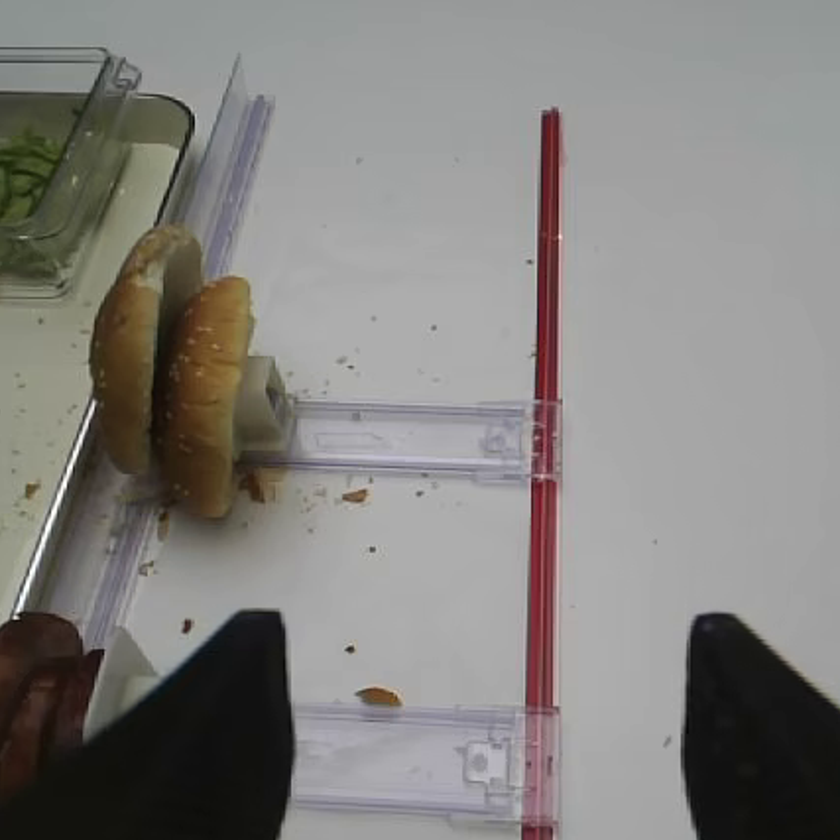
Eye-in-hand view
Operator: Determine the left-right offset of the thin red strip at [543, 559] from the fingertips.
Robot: 2.3 cm to the right, roughly.
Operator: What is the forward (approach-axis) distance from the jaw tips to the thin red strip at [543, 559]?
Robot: Close to 23.2 cm.
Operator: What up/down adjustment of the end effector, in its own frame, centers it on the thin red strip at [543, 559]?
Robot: Move the gripper 11.6 cm down.
